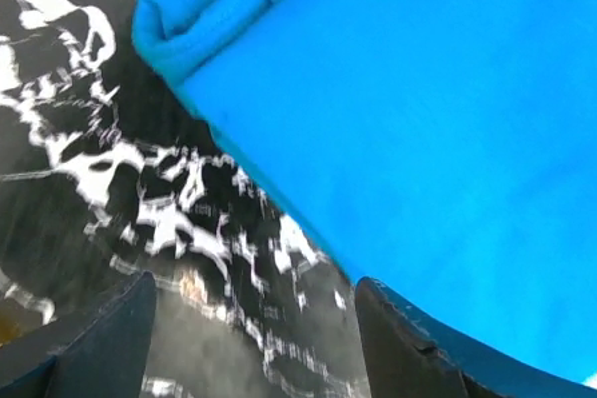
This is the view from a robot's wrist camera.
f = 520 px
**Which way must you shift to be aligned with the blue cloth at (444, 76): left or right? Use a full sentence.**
From the hand's current position, the blue cloth at (444, 76) is to the right.

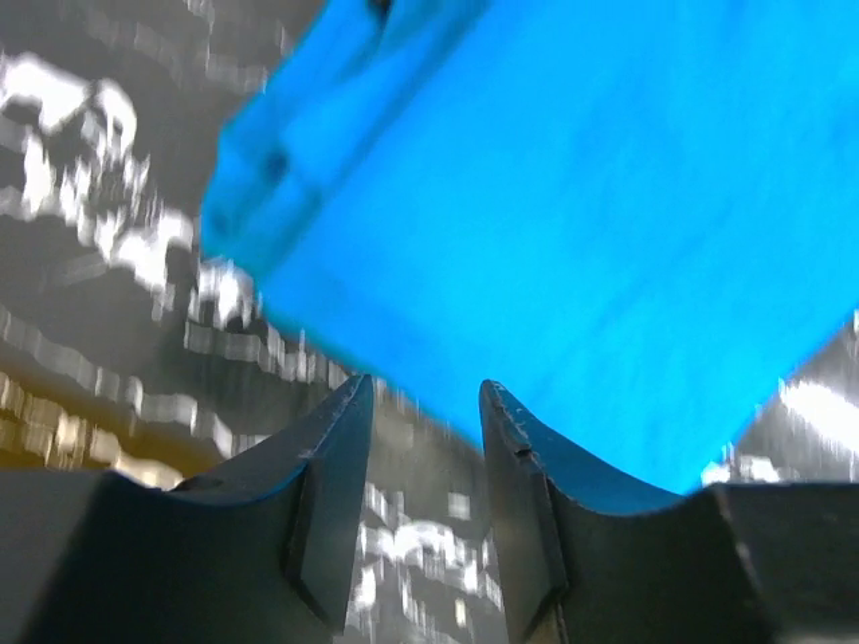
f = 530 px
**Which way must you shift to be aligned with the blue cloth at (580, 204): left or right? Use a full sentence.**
From the hand's current position, the blue cloth at (580, 204) is to the right.

